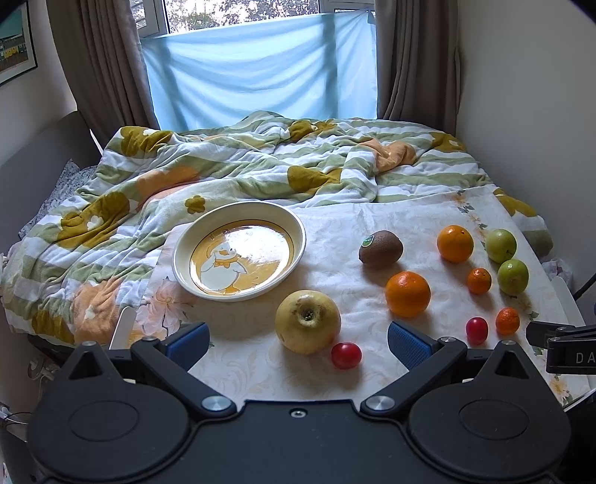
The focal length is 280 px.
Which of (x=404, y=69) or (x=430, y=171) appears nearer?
(x=430, y=171)

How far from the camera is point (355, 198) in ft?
2.27

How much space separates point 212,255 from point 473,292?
0.38 m

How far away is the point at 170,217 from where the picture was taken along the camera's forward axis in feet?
2.50

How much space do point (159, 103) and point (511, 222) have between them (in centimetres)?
172.0

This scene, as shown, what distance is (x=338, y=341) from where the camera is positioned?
30.6 centimetres

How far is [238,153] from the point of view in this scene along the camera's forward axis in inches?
37.71

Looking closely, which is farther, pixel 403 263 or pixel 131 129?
pixel 131 129

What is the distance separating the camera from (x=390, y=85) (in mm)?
1195

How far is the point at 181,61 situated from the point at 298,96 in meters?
0.70

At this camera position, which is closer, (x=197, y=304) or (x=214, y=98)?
(x=197, y=304)

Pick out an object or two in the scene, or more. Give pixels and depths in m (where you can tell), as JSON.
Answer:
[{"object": "cherry tomato", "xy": [346, 355], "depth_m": 0.274}, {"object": "rumpled blanket", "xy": [223, 178]}, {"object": "duck plate", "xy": [238, 256], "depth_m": 0.404}, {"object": "yellow apple", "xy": [308, 322], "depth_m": 0.271}, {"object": "floral cloth", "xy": [335, 231], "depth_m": 0.430}]

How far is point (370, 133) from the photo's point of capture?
1098 mm

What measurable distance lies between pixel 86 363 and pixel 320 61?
1.61 metres

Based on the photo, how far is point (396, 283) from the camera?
310 mm

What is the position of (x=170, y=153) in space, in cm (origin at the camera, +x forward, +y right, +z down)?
(89.8, -47.1, -39.7)

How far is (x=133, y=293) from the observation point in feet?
1.99

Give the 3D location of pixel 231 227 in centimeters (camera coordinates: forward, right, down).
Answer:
(44.7, -11.0, -5.5)
